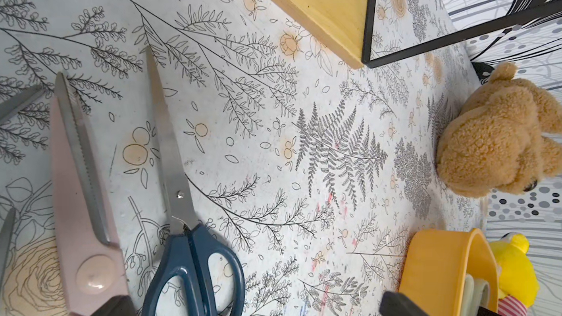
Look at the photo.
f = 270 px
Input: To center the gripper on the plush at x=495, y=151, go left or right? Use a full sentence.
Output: To reach the plush at x=495, y=151, the hand has to go right.
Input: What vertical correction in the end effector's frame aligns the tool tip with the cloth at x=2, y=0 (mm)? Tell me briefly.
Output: Go 91 mm up.
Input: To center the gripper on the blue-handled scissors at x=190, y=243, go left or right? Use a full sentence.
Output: To reach the blue-handled scissors at x=190, y=243, the hand has to go left.
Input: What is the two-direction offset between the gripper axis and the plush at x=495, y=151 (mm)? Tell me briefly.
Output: Shift 313 mm right and 65 mm down.
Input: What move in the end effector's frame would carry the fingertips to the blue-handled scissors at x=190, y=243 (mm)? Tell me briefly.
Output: Go 35 mm left, 26 mm down and 55 mm forward.
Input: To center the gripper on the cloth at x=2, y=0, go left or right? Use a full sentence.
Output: To reach the cloth at x=2, y=0, the hand has to go left.
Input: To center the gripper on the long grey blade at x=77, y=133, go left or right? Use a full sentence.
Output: To reach the long grey blade at x=77, y=133, the hand has to go left.
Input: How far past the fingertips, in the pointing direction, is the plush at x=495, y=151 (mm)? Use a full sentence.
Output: In the gripper's forward direction, the gap from the tips to the plush at x=495, y=151 measures 247 mm.
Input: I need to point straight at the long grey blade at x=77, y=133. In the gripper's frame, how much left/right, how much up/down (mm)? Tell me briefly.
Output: Move 81 mm left and 40 mm up.
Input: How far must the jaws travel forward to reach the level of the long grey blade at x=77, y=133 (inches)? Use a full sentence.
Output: Measured along the approach axis, the fingertips are short of the long grey blade at x=77, y=133 by 2.1 in.
